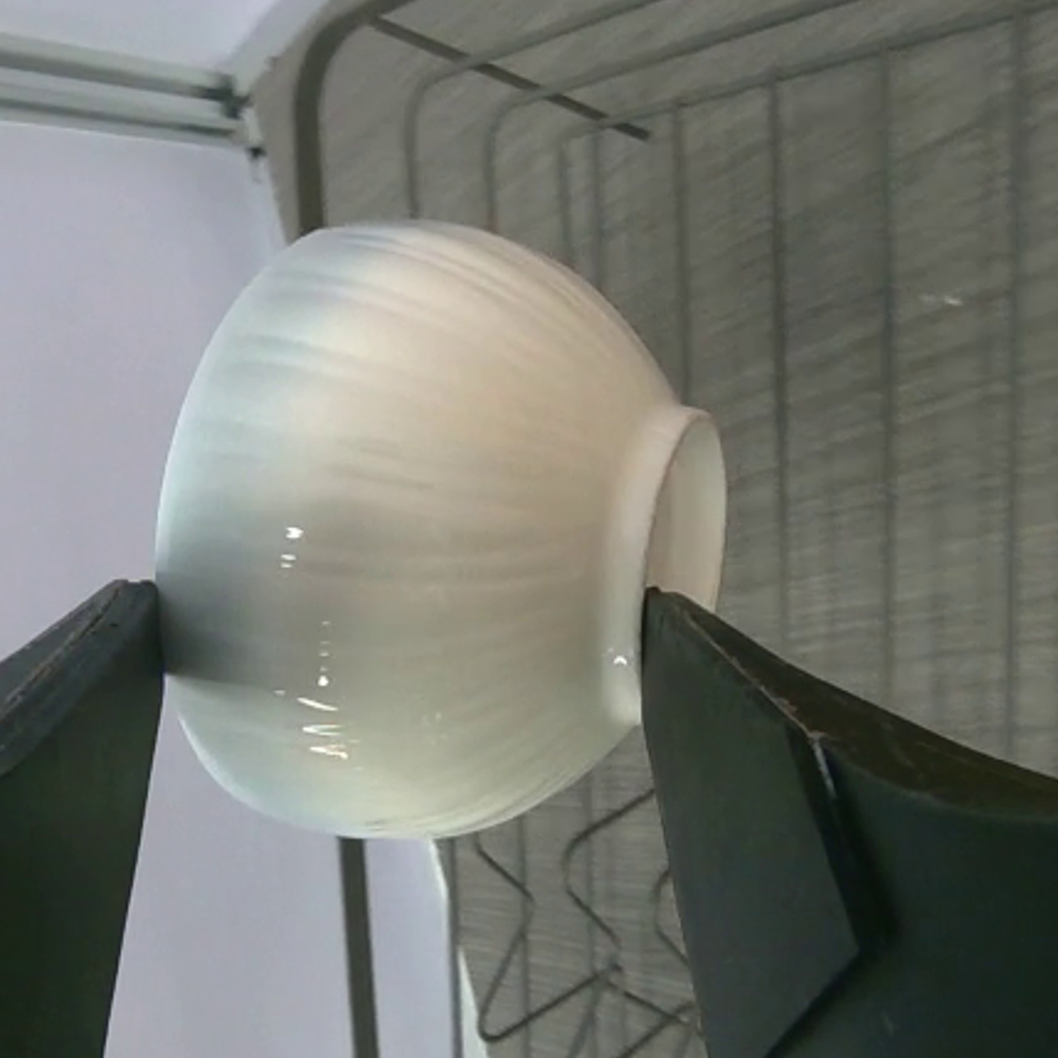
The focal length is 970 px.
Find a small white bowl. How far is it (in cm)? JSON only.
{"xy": [437, 469], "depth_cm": 13.0}
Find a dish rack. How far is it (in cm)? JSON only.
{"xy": [876, 156], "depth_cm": 26.4}
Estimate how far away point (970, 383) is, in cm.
25.3
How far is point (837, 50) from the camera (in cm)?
26.8
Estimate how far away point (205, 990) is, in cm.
44.1
